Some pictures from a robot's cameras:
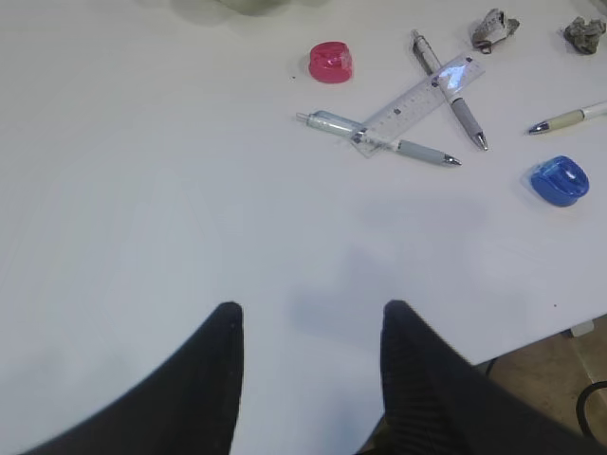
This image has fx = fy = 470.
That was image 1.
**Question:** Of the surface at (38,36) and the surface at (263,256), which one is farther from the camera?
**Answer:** That's the surface at (38,36).

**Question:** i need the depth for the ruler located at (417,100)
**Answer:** It's about 42.9 cm away.

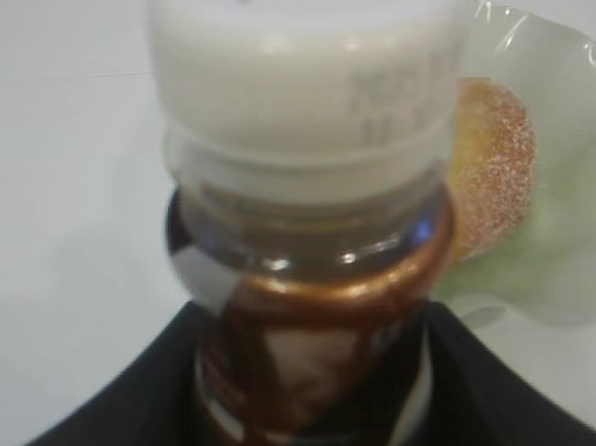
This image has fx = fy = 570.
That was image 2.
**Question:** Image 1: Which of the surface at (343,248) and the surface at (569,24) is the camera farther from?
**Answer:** The surface at (569,24) is more distant.

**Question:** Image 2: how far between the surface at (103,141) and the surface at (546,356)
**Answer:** I get 27.1 cm.

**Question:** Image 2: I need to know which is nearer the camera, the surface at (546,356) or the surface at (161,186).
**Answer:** Closer: the surface at (546,356)

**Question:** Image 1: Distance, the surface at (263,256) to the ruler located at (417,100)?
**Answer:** 20.4 cm or so.

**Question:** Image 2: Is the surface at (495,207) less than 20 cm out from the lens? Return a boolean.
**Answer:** False

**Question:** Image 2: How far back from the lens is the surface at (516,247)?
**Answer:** Close to 28.8 cm.

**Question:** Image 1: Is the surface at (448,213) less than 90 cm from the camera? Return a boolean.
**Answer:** True

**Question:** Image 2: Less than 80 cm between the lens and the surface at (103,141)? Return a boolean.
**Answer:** True

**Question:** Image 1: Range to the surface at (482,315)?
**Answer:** About 35.3 cm.

